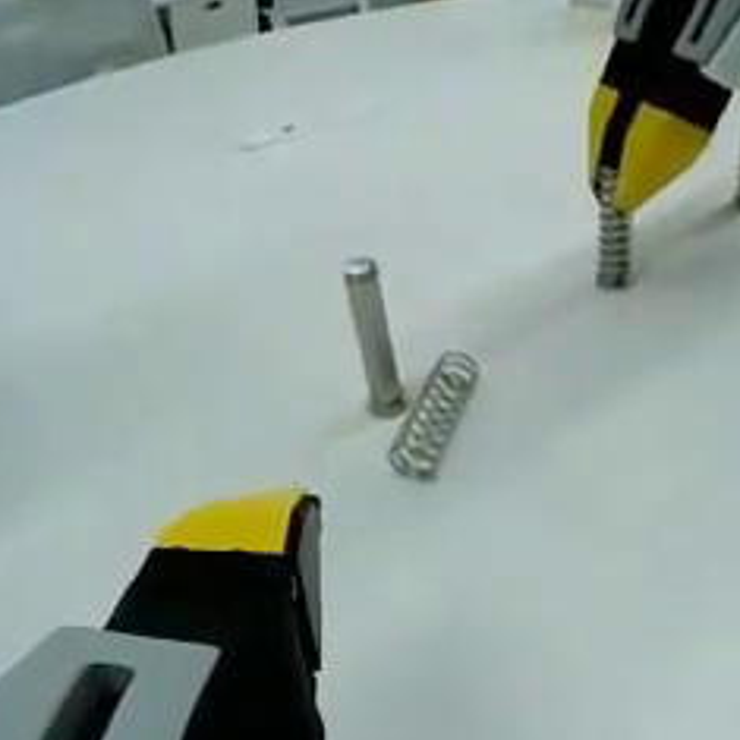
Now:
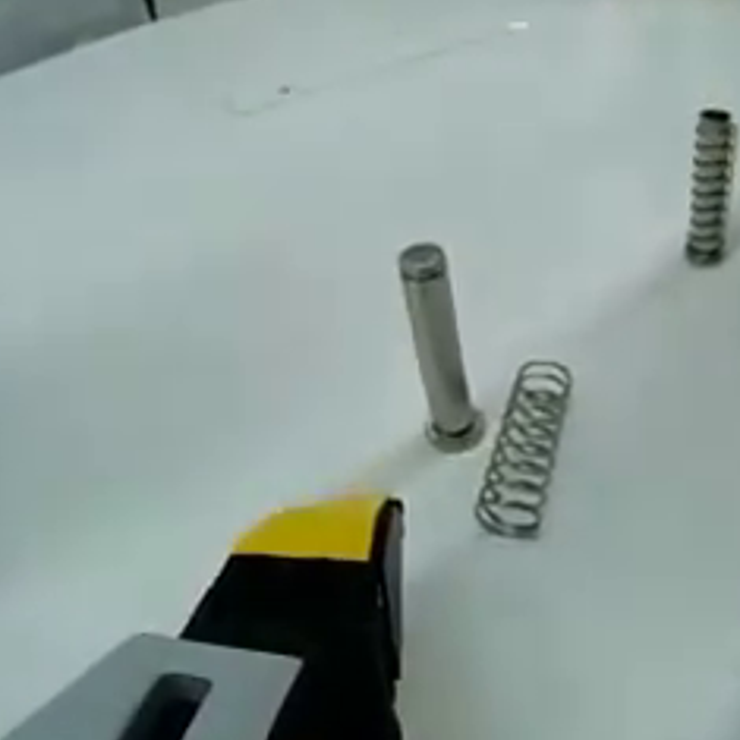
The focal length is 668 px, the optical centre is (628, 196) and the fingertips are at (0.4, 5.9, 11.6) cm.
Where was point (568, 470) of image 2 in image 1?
[469, 437]
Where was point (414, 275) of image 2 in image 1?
[354, 278]
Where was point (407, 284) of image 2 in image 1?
[350, 286]
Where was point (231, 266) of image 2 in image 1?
[225, 275]
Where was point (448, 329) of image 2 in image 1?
[381, 323]
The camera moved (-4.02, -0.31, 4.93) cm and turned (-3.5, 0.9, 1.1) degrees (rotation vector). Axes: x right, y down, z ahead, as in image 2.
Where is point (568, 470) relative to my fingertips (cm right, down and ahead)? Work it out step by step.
In image 1: (469, 437)
Lens distortion: too large to triangulate
Estimated depth ≈ 16.3 cm
Right of the camera ≈ -1.6 cm
Down from the camera ≈ 7.1 cm
From the fingertips = (right, down, depth) - fingertips = (-1.6, 7.1, 16.3) - (0.4, 5.9, 11.6) = (-2.0, 1.2, 4.7) cm
Between the fingers? no
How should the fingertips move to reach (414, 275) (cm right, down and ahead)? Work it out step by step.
In image 1: (354, 278)
Lens distortion: too large to triangulate
Estimated depth ≈ 14.4 cm
Right of the camera ≈ -4.8 cm
Down from the camera ≈ 1.8 cm
From the fingertips = (right, down, depth) - fingertips = (-4.8, 1.8, 14.4) - (0.4, 5.9, 11.6) = (-5.2, -4.1, 2.8) cm
Between the fingers? no
